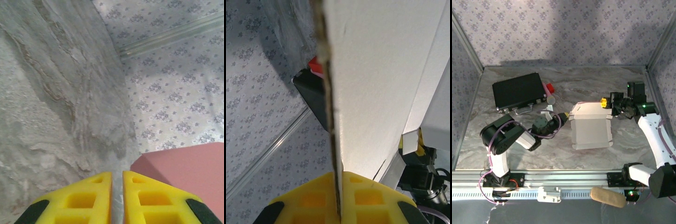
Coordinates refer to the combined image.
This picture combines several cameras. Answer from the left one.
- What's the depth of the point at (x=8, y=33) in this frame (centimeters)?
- ~18.2 cm
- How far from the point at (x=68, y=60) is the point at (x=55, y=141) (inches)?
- ~5.6 in
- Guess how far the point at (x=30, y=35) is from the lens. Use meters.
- ~0.215 m
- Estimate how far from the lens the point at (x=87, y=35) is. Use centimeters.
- ~40.4 cm
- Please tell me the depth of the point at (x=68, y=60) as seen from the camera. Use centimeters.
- ~29.2 cm
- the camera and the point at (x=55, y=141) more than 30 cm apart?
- no
